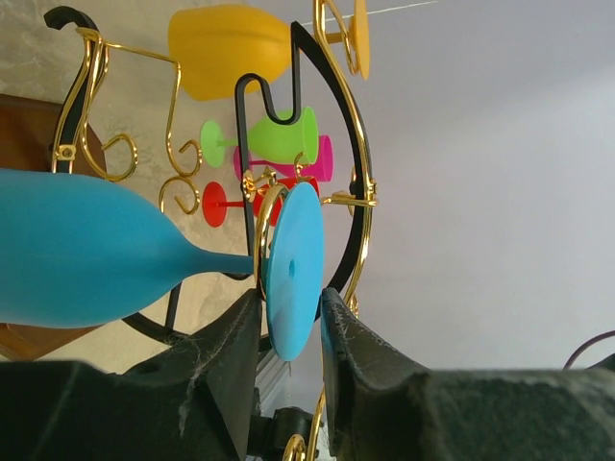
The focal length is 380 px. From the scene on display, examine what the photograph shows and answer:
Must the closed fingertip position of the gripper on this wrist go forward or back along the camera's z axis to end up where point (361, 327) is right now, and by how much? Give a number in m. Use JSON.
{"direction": "back", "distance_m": 0.048}

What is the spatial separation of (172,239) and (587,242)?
808 millimetres

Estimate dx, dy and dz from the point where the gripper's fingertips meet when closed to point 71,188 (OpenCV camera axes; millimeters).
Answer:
(-93, -44, 8)

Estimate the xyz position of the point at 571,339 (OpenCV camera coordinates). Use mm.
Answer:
(520, 213, 742)

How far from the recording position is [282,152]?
0.54m

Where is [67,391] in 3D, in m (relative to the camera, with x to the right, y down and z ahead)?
(-0.021, 0.014, 0.032)

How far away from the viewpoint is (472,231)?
30.39 inches

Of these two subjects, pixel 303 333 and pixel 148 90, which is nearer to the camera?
pixel 303 333

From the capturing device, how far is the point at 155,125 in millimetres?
473

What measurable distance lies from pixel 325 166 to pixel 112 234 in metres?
0.55

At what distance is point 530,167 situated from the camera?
28.62 inches

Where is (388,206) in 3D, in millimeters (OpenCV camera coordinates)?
(167, -61, 816)

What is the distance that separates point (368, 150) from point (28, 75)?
30.4cm

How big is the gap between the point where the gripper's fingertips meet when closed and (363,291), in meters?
0.73

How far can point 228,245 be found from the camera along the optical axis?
2.149 feet

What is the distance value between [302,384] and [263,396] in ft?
0.56

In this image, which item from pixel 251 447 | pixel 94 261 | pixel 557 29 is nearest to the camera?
pixel 94 261

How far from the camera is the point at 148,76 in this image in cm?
46.2

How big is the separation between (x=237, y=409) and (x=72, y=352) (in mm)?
348

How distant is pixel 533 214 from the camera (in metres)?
0.73

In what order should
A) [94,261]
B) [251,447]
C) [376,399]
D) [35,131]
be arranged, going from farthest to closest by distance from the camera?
1. [251,447]
2. [35,131]
3. [94,261]
4. [376,399]

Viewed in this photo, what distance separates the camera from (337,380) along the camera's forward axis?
0.07 m

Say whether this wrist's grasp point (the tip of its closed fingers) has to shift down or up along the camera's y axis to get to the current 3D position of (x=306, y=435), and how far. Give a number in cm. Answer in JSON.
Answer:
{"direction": "down", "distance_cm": 29.5}

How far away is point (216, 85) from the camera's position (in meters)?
0.35

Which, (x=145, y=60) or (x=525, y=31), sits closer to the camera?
(x=145, y=60)

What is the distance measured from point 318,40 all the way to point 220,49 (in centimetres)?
13.5

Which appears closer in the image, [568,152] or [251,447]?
[251,447]
